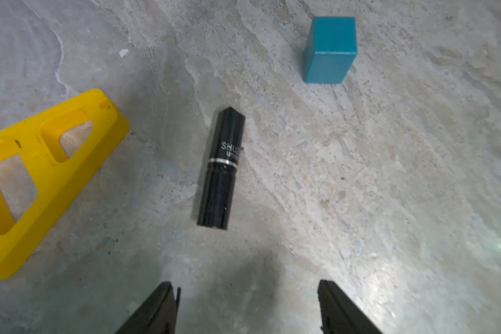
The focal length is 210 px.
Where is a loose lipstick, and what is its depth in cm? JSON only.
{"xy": [220, 169], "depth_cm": 13.1}
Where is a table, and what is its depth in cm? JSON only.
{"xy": [401, 178], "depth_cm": 14.3}
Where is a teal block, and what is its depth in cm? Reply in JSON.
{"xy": [330, 49], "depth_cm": 13.8}
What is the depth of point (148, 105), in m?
0.17
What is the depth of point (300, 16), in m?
0.18
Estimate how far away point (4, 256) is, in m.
0.13
